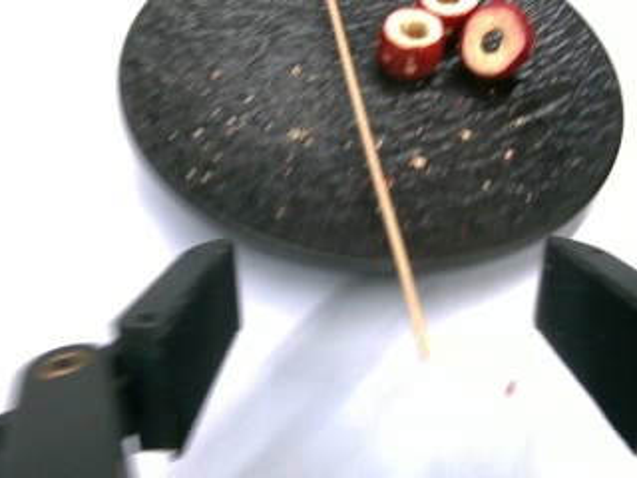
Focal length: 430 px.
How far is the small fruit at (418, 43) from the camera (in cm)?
18.4
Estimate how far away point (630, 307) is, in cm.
7.3
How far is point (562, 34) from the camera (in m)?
0.203
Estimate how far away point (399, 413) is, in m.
0.135
